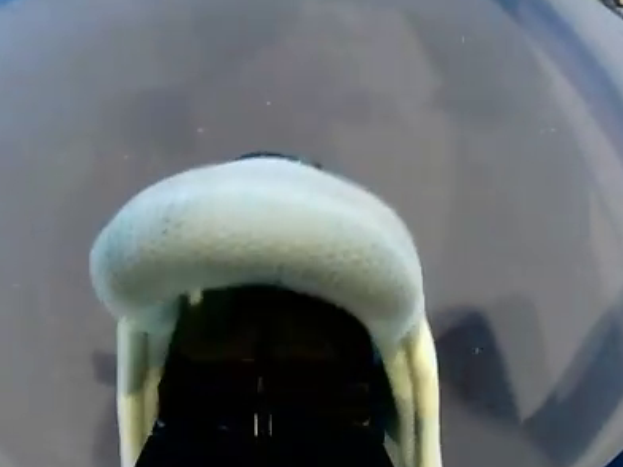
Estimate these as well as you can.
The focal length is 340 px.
- point (350, 181) camera depth: 15.8 cm.
- point (461, 320) z-depth: 15.6 cm.
- camera-to-point (466, 258) distance: 16.1 cm.
- distance from point (466, 258) to point (458, 108): 8.6 cm.
- measured depth of point (45, 443): 11.5 cm.
